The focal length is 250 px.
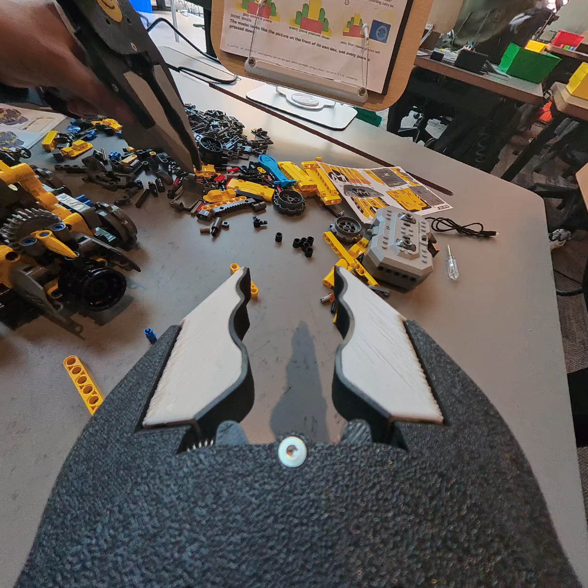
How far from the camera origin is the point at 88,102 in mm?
235

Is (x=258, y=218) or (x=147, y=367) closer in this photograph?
(x=147, y=367)

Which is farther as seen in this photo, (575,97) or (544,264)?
(575,97)

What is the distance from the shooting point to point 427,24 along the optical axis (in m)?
1.223

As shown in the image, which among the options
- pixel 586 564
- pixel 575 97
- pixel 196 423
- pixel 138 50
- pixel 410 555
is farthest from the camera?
pixel 575 97

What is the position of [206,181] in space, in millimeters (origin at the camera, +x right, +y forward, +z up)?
(-109, 306, 140)

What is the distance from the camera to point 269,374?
181mm

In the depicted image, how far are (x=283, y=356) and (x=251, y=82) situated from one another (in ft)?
2.254

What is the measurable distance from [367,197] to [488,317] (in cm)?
21.2

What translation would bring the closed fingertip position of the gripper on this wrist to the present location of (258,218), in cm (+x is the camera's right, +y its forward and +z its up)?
(-4.1, 13.5, 7.4)

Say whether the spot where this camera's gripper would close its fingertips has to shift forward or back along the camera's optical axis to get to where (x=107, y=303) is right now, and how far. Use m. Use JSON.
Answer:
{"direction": "forward", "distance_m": 0.020}

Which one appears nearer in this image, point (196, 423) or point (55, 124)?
point (196, 423)

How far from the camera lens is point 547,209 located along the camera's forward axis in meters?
1.976

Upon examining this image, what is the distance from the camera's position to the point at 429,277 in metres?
0.276

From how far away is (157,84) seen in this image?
0.834ft

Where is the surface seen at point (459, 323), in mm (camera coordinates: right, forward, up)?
(163, 242, -29)

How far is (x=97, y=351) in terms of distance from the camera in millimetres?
170

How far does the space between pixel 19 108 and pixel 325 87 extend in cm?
44.4

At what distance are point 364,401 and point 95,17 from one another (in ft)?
1.106

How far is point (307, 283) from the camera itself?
0.789 feet

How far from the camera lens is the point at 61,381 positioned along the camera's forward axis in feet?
0.510

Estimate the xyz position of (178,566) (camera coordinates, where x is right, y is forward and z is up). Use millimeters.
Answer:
(-18, 38, -42)

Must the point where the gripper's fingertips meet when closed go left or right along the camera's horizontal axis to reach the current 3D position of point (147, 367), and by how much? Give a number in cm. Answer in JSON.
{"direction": "left", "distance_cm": 4.4}

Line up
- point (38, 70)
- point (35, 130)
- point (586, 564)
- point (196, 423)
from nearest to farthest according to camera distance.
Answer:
point (196, 423) → point (586, 564) → point (38, 70) → point (35, 130)

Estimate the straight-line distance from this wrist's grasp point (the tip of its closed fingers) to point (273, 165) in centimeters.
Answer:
25.9

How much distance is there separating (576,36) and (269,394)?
4516 mm

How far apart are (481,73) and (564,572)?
1.799m
